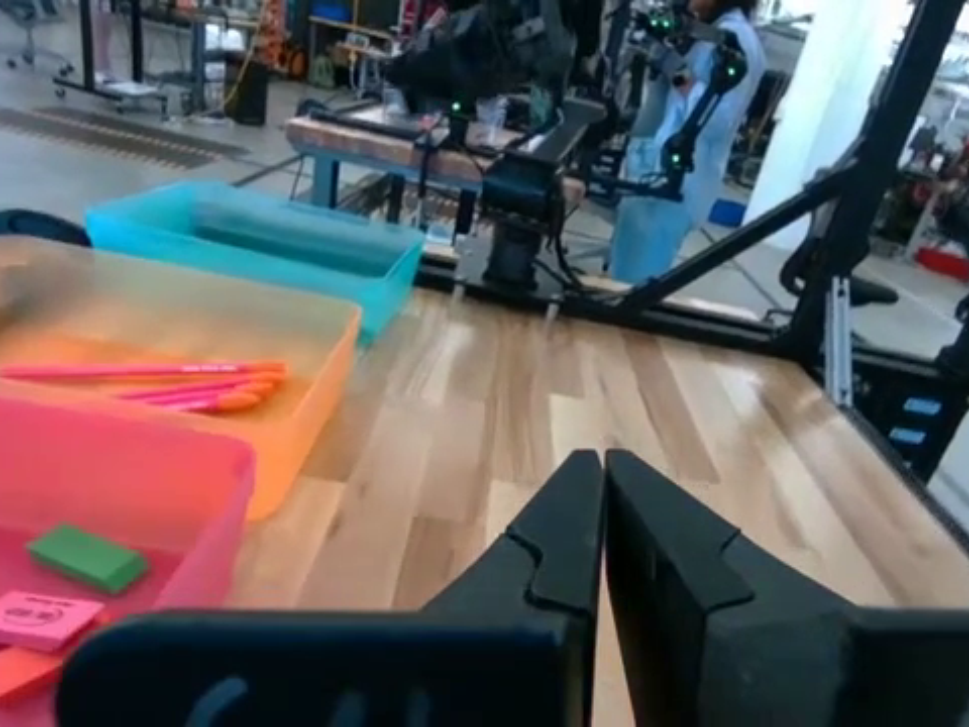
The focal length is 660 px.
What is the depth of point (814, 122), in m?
3.75
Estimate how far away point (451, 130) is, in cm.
174.9
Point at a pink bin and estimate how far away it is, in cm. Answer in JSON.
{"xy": [19, 465], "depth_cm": 30.6}
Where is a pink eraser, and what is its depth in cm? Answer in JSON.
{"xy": [25, 618], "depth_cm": 25.5}
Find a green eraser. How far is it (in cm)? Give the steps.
Pixel: (95, 562)
Edges: (39, 539), (135, 577)
Apparent size = √((135 - 39)² + (577 - 539)²) = 103 px
Real size ≈ 4.9 cm
Distance = focal length × real size / apparent size = 660 × 4.9 / 103 = 31.4 cm
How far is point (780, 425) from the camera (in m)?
0.61
